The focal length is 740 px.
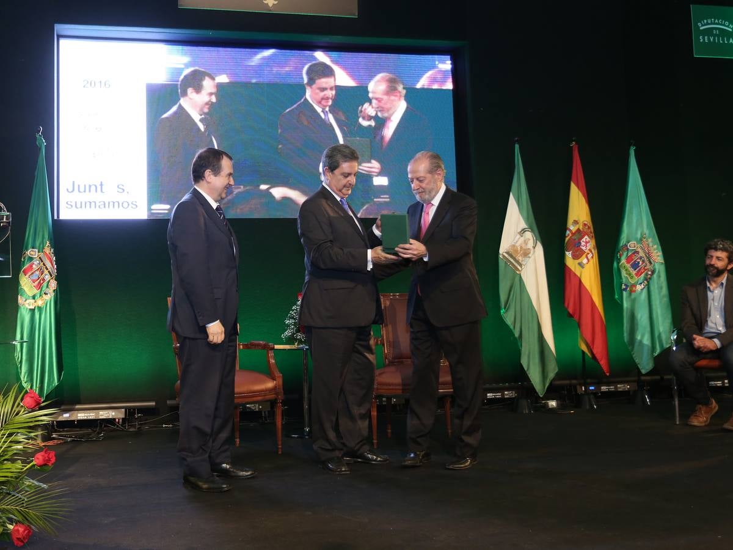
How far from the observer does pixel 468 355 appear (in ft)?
12.8

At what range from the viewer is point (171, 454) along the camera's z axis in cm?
457

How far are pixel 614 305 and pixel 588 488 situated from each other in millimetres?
3641

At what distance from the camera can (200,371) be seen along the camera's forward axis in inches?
139

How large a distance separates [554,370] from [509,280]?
817 millimetres

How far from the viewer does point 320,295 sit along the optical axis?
3.91 metres

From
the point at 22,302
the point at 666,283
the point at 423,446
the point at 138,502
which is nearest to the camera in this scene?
the point at 138,502

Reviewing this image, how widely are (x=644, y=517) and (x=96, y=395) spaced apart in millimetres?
4356

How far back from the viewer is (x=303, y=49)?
633 cm

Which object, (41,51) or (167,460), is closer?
(167,460)

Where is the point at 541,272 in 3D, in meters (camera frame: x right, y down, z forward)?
(1.45, -0.02, 6.19)

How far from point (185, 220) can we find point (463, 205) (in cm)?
144

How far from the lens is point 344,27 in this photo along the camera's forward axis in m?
6.30

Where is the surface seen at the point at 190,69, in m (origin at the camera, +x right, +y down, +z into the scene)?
(-1.44, -1.68, 6.08)

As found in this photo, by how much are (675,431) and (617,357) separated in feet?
5.99

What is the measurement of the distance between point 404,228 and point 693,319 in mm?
2703

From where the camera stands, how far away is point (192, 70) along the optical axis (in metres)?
6.09

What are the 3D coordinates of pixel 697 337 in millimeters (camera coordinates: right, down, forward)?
(2239, 423, 5040)

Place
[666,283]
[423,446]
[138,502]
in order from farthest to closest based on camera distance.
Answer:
[666,283] → [423,446] → [138,502]

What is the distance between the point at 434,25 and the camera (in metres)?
6.50

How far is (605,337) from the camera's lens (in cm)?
621

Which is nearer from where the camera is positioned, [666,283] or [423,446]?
[423,446]
